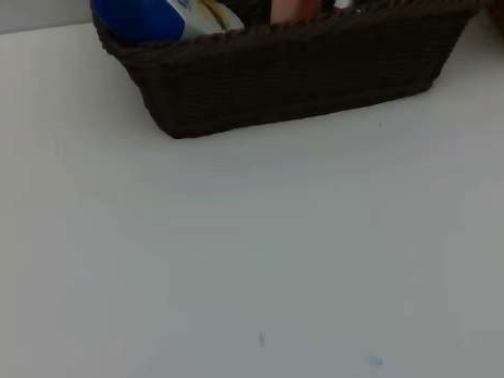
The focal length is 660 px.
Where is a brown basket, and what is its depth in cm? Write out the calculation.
Position in the image: (380, 51)
Edges: (131, 76), (454, 44)
Apparent span = sqrt((454 - 131)^2 + (76 - 44)^2) = 325 px
Actual span ≈ 24.8 cm
Depth = focal length * actual span / apparent span = 660 * 24.8 / 325 = 50.4 cm
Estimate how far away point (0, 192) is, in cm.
49.9
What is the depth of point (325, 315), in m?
0.434
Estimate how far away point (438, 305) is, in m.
0.437
